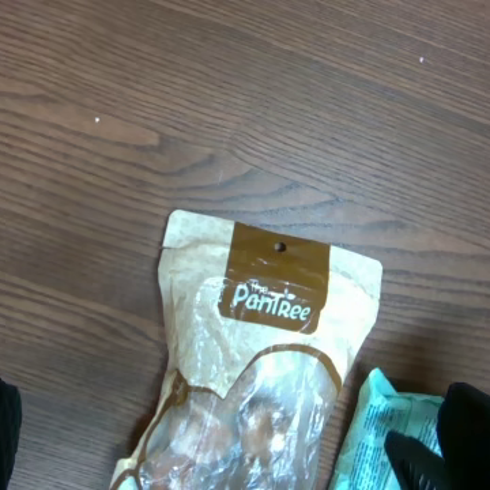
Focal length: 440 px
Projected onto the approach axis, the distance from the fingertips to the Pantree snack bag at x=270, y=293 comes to 17.0 cm.
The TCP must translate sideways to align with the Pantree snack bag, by 2.9 cm right.
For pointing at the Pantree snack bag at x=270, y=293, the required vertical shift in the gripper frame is down.
